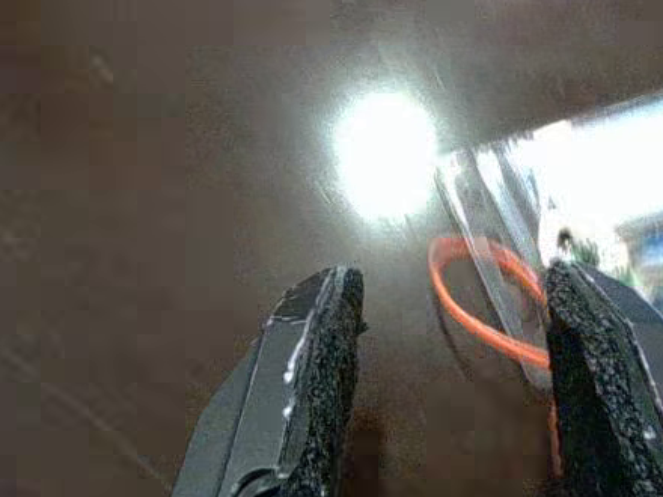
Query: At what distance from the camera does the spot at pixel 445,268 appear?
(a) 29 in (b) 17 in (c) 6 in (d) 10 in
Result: (c) 6 in
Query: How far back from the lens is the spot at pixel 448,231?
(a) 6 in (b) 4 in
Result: (a) 6 in
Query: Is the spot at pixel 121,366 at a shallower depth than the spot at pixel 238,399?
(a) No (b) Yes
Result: (a) No
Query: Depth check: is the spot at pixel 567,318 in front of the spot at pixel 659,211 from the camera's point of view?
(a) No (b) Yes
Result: (b) Yes
